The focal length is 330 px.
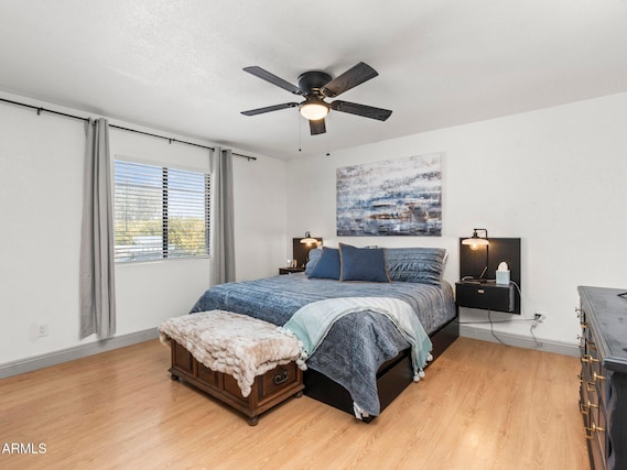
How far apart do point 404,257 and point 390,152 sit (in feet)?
4.77

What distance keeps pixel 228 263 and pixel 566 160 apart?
404 centimetres

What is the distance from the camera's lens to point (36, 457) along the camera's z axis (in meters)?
1.85

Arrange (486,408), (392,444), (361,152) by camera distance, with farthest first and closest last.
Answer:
1. (361,152)
2. (486,408)
3. (392,444)

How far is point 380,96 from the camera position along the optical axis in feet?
9.70

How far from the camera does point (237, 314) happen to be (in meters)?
2.90

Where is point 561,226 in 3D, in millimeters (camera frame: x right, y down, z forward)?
(2435, -86, 3190)

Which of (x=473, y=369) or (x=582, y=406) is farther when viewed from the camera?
(x=473, y=369)

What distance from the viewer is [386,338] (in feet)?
7.37

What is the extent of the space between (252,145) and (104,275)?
8.03 feet

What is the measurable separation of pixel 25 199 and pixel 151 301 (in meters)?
1.56

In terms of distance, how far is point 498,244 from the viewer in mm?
3509

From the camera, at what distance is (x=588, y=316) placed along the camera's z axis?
1441 mm

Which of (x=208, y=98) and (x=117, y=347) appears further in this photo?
(x=117, y=347)

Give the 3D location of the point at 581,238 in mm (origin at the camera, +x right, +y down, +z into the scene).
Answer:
(2551, 32, 3092)

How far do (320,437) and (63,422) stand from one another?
168cm

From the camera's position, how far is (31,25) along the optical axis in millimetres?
1996

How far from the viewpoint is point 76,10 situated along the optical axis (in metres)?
1.86

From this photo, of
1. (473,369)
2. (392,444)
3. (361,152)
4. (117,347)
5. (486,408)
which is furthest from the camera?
(361,152)

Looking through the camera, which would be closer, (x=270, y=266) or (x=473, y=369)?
(x=473, y=369)

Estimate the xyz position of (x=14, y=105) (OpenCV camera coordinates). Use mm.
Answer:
(-2623, -1143, 2951)

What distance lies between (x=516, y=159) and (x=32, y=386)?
4896 mm

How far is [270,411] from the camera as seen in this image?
2.27 metres
